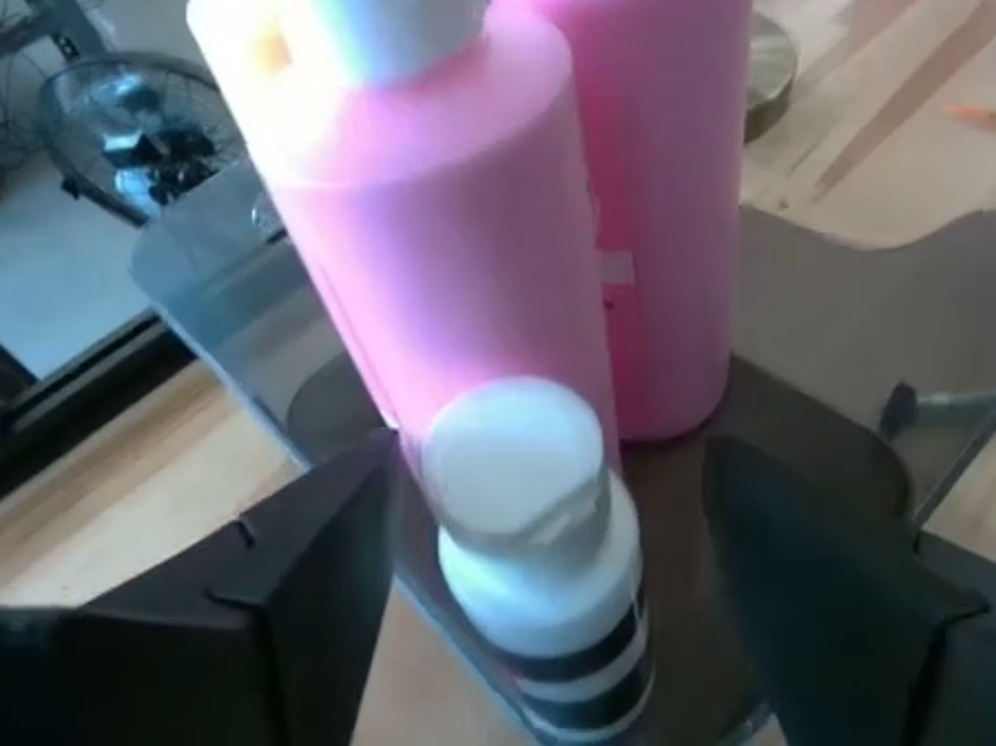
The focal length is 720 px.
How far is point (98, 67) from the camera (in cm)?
126.7
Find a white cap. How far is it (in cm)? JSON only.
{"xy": [381, 5], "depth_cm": 8.1}
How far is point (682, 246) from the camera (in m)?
0.157
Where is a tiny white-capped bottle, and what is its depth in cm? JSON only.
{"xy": [527, 494], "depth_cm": 9.3}
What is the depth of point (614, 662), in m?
0.120
